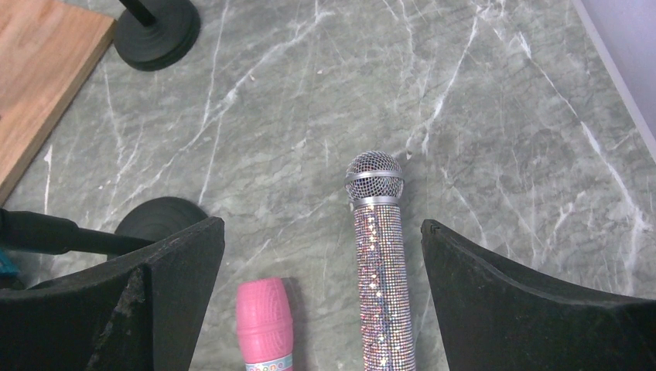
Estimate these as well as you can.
### When handing tools across in bottom-to-top image order, which of the pink microphone at column 265, row 334 or the glittery microphone at column 374, row 182 passes over first?
the pink microphone

### If a cloth were dragged sideways across the view toward the left, which would be the final one it met, the glittery microphone at column 374, row 182 or the pink microphone at column 265, row 334?
the pink microphone

### If the pink microphone at column 265, row 334 were moved to the other side of the glittery microphone at column 374, row 182, which way would it travel in the picture, left or right?
right

